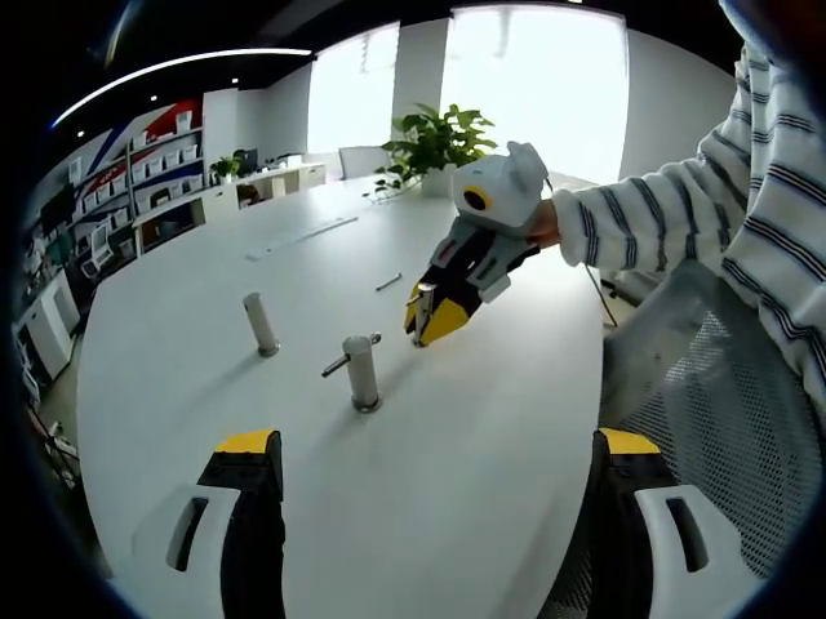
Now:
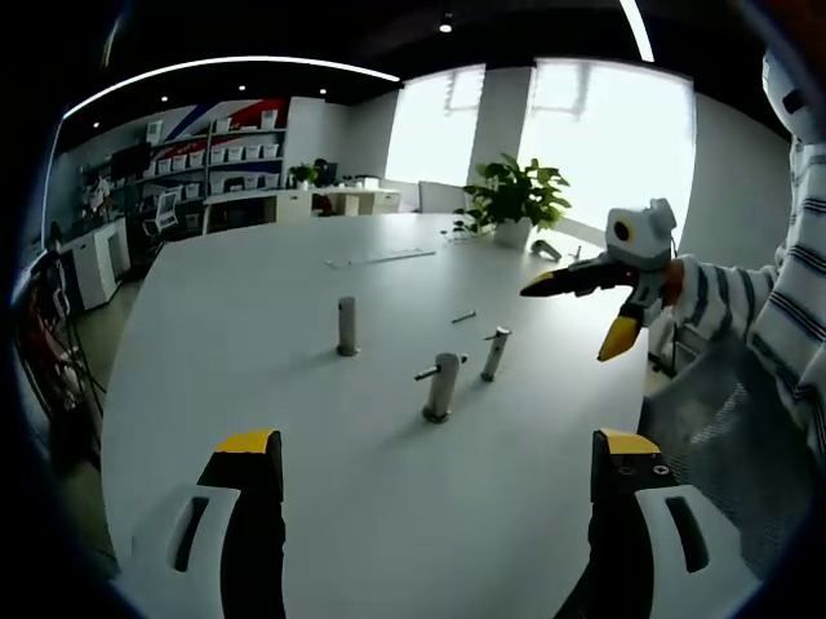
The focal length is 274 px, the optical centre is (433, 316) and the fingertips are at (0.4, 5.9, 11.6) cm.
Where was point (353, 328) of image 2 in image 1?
[267, 325]
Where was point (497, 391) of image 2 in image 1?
[432, 357]
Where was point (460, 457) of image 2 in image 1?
[400, 445]
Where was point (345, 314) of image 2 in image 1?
[253, 312]
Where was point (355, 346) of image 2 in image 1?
[275, 342]
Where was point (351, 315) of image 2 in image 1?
[260, 312]
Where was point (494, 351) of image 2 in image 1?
[422, 313]
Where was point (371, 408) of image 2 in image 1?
[299, 408]
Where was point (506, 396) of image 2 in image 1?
[444, 362]
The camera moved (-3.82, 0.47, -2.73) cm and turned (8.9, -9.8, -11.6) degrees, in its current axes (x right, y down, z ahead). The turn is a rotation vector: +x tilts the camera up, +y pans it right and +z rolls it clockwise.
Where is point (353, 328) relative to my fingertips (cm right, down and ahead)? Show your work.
Match in image 1: (267, 325)
Lens distortion: too large to triangulate
Depth by eye ≈ 28.7 cm
Right of the camera ≈ -8.6 cm
Down from the camera ≈ 1.4 cm
From the fingertips = (right, down, depth) - fingertips = (-8.6, 1.4, 28.7) - (0.4, 5.9, 11.6) = (-9.0, -4.5, 17.1) cm
Would the fingertips close on that exact spot? no
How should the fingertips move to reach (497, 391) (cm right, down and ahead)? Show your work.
Match in image 1: (432, 357)
Lens distortion: too large to triangulate
Depth by eye ≈ 28.3 cm
Right of the camera ≈ 6.9 cm
Down from the camera ≈ 8.2 cm
From the fingertips = (right, down, depth) - fingertips = (6.9, 8.2, 28.3) - (0.4, 5.9, 11.6) = (6.5, 2.3, 16.7) cm
Would the fingertips close on that exact spot? no
